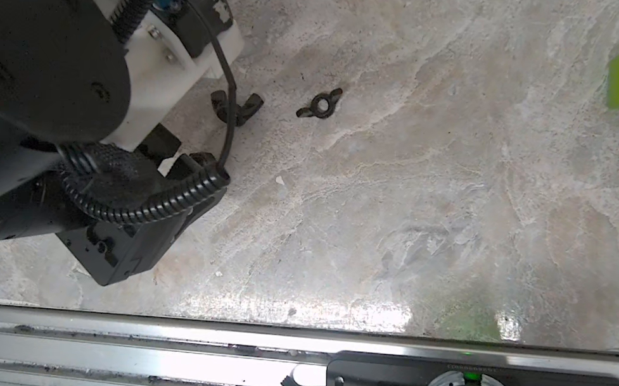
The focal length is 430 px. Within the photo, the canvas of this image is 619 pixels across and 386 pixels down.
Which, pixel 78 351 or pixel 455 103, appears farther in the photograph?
pixel 78 351

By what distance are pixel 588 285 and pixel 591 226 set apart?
0.120 feet

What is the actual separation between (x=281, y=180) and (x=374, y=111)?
0.272 ft

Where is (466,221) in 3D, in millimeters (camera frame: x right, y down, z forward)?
(109, 18, 279)

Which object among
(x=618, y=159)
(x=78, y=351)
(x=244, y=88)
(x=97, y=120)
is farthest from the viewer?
(x=78, y=351)

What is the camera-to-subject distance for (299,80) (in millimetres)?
310

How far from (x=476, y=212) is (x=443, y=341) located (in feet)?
0.29

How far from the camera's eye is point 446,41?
277 mm

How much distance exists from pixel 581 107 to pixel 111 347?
0.39 metres

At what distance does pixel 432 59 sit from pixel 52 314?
360 millimetres

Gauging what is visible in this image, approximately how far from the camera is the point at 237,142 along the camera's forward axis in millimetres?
328

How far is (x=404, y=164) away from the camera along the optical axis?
290mm

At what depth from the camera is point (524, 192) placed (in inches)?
10.48

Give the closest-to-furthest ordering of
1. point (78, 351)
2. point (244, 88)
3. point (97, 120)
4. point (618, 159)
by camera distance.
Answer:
point (97, 120) < point (618, 159) < point (244, 88) < point (78, 351)

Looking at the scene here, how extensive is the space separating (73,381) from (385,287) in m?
0.27

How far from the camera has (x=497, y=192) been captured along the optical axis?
272 mm

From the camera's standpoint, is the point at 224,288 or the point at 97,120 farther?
the point at 224,288

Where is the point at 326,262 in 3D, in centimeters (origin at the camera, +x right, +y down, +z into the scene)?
(1.5, 4.7, 31.2)

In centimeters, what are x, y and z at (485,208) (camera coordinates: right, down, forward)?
(12.1, 1.0, 27.5)

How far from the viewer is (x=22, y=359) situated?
0.39 m

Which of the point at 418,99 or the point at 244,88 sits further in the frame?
the point at 244,88

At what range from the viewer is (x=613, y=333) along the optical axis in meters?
0.25

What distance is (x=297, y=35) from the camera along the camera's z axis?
1.011 ft
